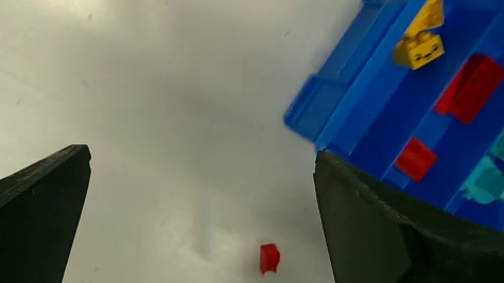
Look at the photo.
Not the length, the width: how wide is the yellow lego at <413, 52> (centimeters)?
2.6 cm

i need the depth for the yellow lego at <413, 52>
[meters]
0.375 m

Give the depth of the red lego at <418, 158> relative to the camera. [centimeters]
39.7 cm

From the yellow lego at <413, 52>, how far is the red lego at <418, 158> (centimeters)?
10.2 cm

